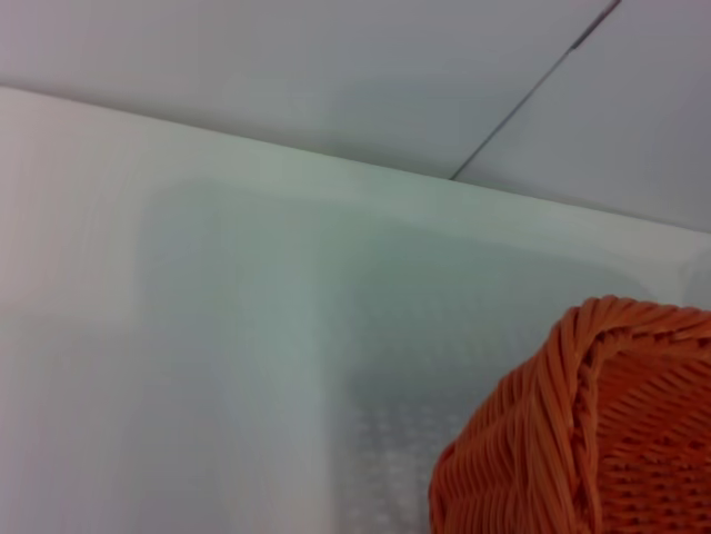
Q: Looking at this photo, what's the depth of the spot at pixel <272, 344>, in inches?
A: Approx. 11.7 in
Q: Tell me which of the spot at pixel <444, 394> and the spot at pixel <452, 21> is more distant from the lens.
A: The spot at pixel <444, 394>
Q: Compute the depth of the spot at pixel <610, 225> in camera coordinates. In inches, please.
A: Approx. 17.0 in
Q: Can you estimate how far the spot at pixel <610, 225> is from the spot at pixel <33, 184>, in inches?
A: Approx. 13.0 in
